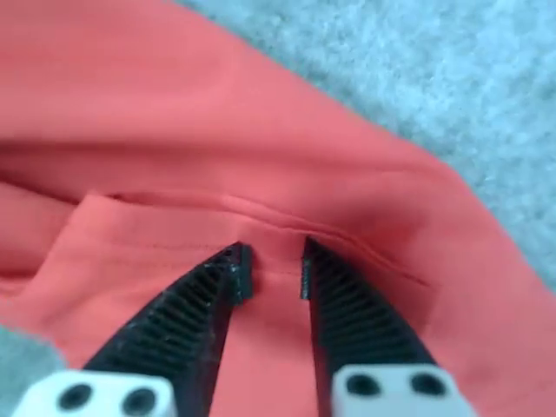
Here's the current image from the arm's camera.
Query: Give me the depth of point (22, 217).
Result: ~124 mm
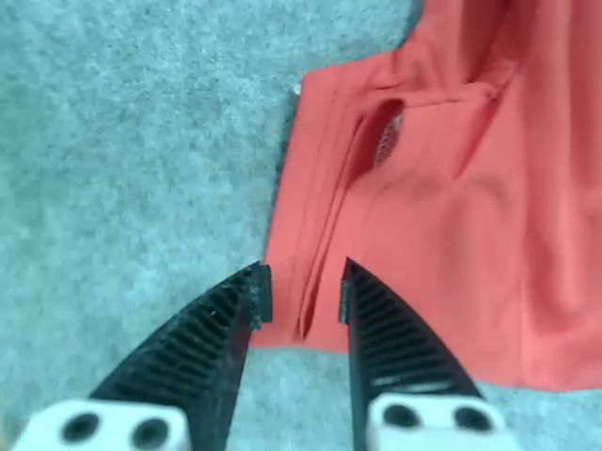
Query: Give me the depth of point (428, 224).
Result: ~162 mm
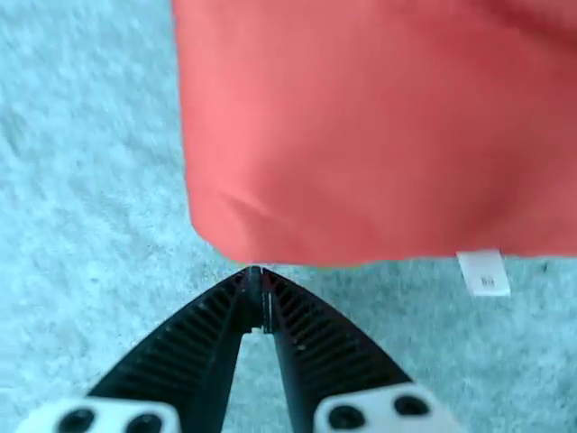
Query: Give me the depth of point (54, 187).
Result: ~168 mm
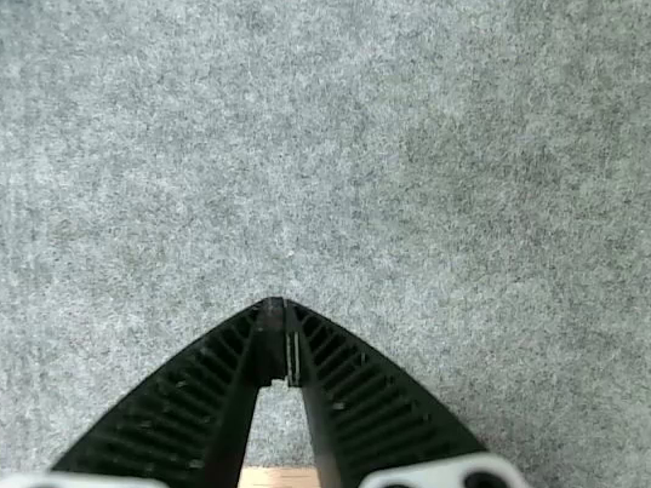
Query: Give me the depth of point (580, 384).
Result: ~218 mm
